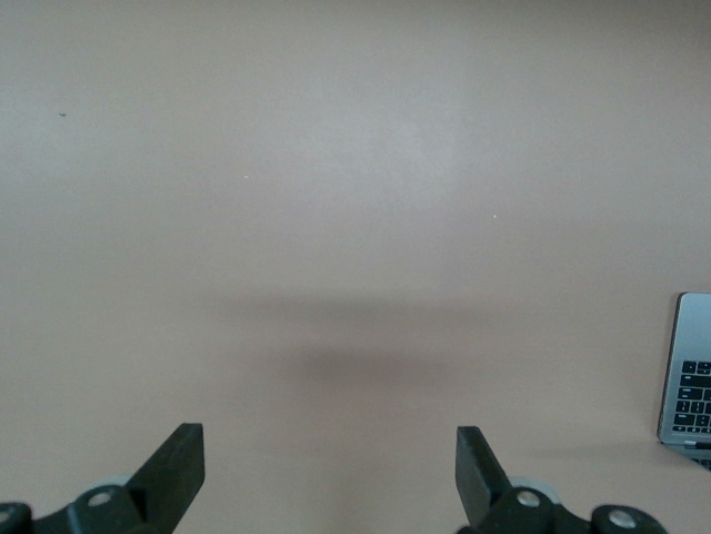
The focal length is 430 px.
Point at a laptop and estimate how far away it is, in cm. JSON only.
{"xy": [684, 417], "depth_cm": 58.0}
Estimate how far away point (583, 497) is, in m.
0.604
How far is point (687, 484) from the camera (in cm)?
59.6
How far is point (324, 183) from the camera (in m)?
0.563
